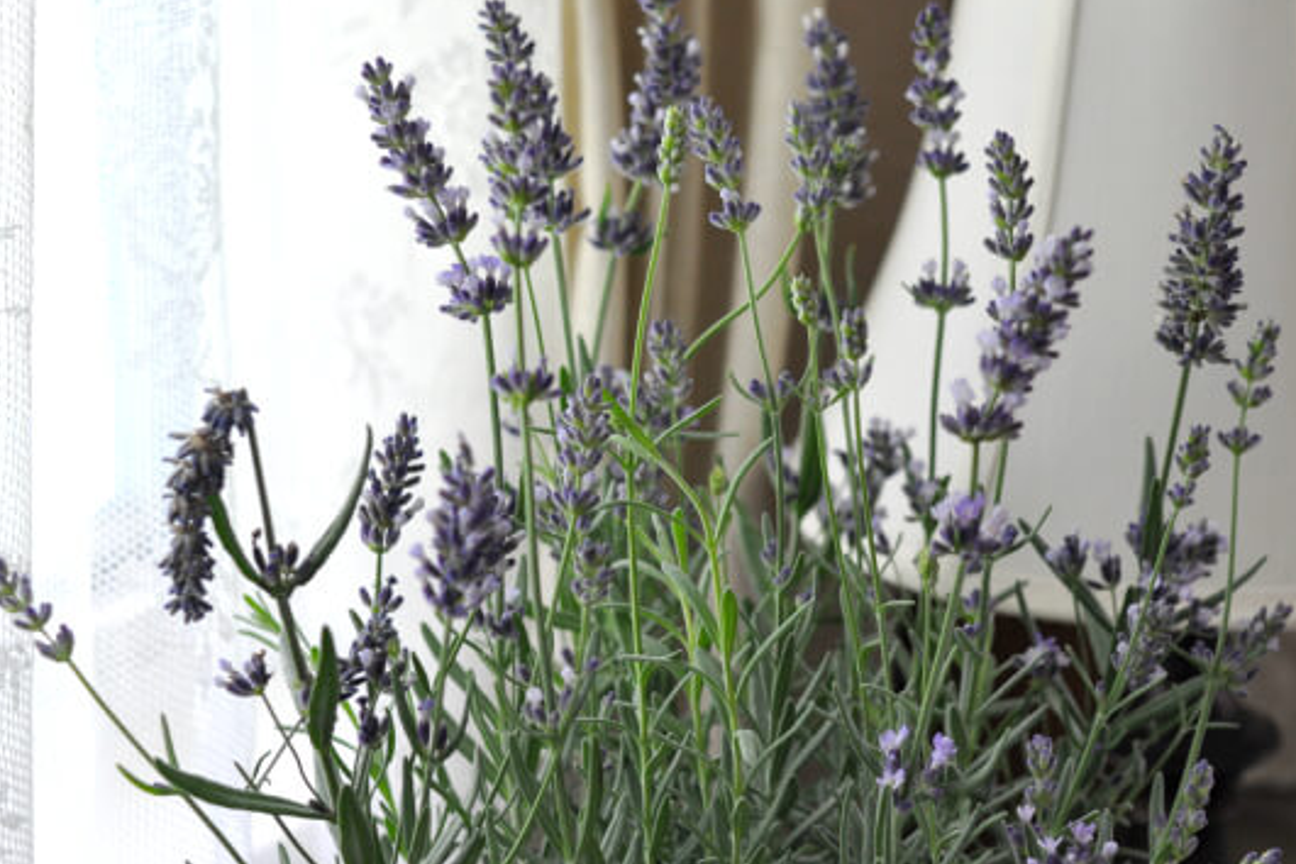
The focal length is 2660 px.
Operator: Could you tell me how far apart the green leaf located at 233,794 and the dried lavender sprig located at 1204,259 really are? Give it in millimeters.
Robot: 275mm
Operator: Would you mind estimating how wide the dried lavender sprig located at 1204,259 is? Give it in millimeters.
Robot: 17mm
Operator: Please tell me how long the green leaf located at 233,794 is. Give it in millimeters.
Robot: 46mm
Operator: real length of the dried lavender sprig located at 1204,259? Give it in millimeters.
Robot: 62mm
